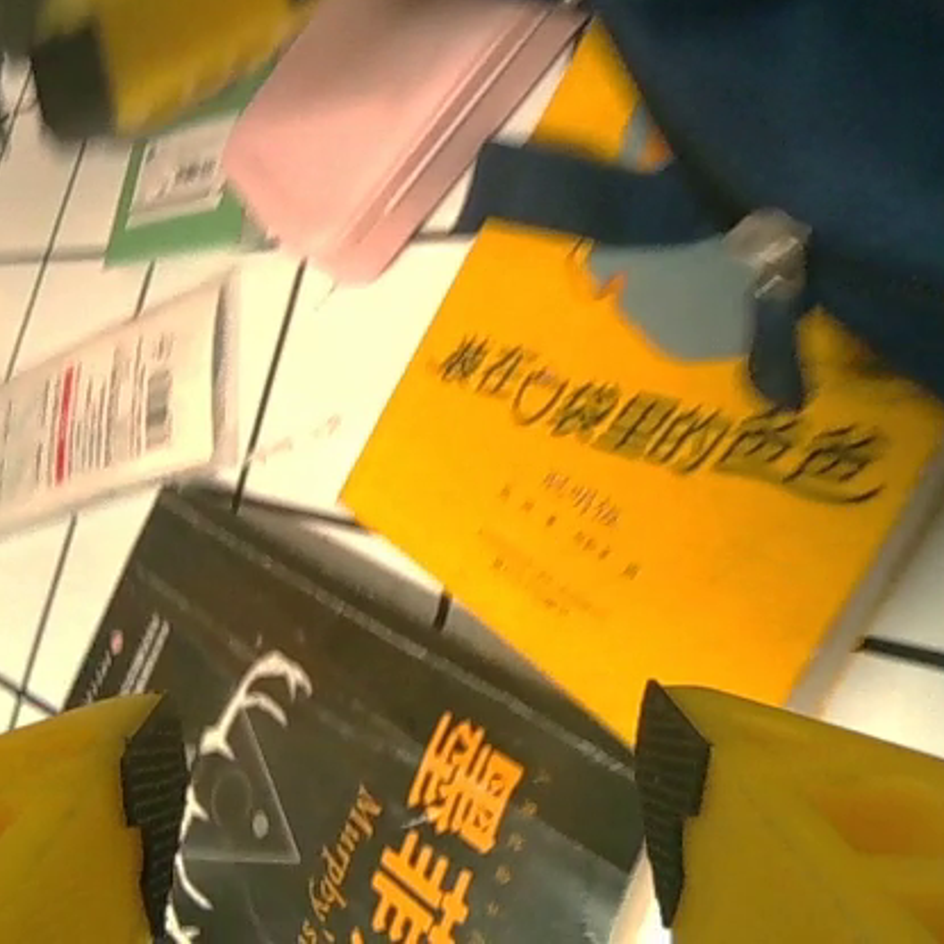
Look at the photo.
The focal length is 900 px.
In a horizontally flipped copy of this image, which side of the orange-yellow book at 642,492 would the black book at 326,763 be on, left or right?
Right
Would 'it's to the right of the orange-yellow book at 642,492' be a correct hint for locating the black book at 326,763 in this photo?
No
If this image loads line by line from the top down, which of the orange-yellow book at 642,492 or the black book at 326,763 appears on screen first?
The orange-yellow book
